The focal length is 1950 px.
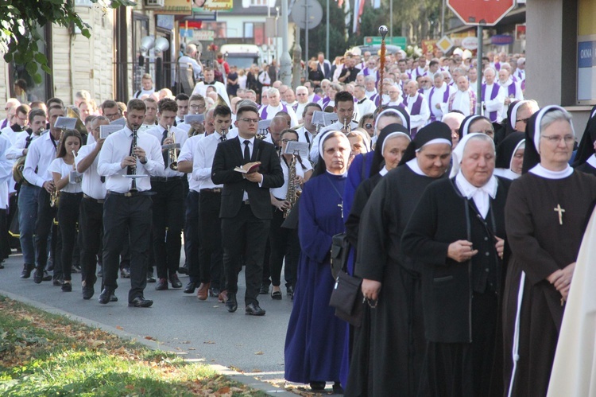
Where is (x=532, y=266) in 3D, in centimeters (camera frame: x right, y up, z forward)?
(130, -37, 1073)

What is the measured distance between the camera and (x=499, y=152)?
15.9 meters

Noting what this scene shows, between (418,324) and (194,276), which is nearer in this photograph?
(418,324)

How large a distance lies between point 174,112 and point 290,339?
11.1m

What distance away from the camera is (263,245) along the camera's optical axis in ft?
68.2

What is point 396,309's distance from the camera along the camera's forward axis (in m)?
12.3

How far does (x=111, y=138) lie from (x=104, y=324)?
9.40 ft

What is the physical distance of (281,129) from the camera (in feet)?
82.8

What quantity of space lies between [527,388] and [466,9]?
897 centimetres

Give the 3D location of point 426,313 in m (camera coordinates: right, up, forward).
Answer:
(0.77, -0.69, 11.69)

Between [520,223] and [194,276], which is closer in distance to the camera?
[520,223]

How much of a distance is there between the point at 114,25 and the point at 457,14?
3670cm

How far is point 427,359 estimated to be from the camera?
11.8 metres

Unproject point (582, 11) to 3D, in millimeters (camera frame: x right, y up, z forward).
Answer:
(3917, 2568, 26746)

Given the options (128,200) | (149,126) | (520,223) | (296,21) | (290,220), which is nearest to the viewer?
(520,223)

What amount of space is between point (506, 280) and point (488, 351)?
631 mm

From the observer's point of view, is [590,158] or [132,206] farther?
[132,206]

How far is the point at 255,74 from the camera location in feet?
235

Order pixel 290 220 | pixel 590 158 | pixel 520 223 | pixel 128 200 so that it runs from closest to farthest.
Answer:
pixel 520 223 < pixel 590 158 < pixel 290 220 < pixel 128 200

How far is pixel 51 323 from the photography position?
757 inches

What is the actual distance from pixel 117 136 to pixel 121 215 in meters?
0.92

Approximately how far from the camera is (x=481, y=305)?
38.6ft

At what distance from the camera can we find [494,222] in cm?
1181
